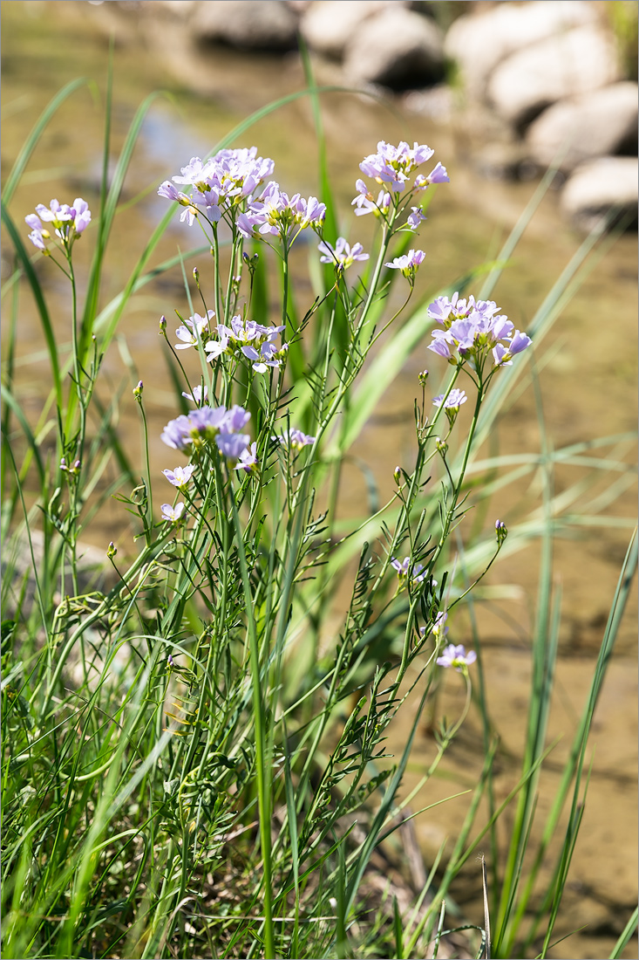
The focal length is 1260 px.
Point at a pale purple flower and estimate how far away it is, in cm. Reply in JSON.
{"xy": [219, 182], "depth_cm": 48.9}
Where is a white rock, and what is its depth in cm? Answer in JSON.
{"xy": [553, 73], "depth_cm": 271.1}
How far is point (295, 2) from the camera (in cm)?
371.4
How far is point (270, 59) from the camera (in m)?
3.58
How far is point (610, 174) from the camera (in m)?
2.23
